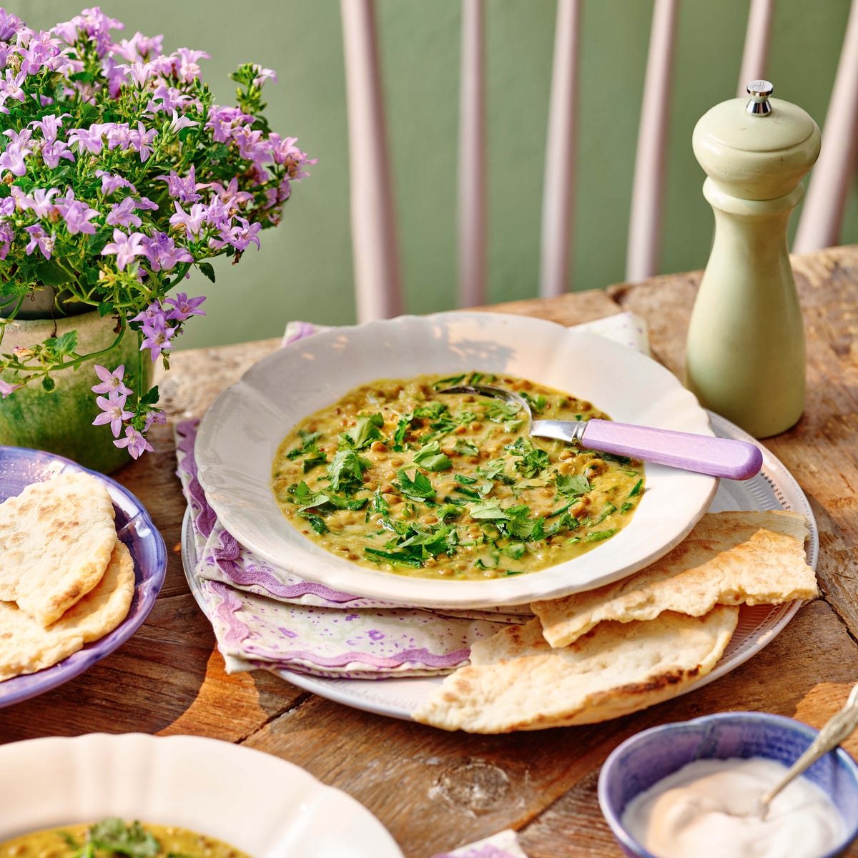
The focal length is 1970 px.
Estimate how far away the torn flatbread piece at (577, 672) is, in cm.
85.7
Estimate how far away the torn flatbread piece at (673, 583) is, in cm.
88.9
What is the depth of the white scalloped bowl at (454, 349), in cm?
101.7
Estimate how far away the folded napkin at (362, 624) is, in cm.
90.6
